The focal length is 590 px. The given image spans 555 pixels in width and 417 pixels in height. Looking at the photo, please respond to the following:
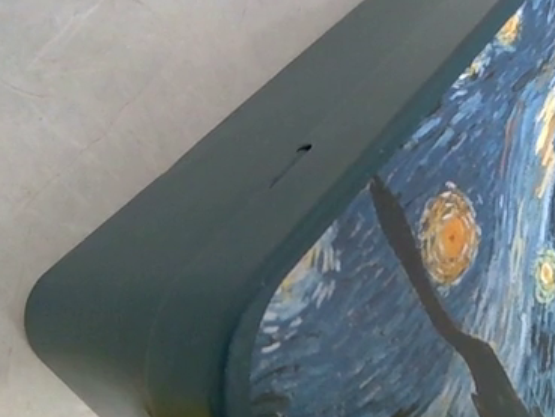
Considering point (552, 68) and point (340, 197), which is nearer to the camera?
point (340, 197)

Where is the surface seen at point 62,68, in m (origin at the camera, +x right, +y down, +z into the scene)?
(-0.043, -0.028, 0.124)

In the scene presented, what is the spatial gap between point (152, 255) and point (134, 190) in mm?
45

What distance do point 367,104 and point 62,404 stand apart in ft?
0.28

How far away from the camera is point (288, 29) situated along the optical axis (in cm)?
16.0

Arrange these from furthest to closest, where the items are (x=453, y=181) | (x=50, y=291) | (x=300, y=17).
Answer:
1. (x=300, y=17)
2. (x=50, y=291)
3. (x=453, y=181)

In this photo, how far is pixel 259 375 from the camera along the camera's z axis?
0.199 ft

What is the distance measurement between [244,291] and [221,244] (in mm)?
15

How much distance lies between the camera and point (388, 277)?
7.2cm

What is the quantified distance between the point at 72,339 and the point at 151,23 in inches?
2.96

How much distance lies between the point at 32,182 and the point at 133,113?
26 mm

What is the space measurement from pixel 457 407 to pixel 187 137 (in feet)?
0.29

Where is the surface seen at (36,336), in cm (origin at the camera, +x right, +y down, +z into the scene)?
(-4.4, 2.3, 10.9)

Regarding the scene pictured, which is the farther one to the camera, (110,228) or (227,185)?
(110,228)

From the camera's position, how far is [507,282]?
0.09 metres

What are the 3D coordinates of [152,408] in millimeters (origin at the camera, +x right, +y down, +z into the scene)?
(-15, 24, 69)

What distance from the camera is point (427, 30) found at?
0.10 meters

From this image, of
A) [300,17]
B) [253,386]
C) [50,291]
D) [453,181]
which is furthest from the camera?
[300,17]

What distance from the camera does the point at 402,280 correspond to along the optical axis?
0.07 m

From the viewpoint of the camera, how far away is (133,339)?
0.243ft

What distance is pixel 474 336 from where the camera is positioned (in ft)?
0.27

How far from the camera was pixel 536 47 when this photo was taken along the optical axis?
0.09 meters
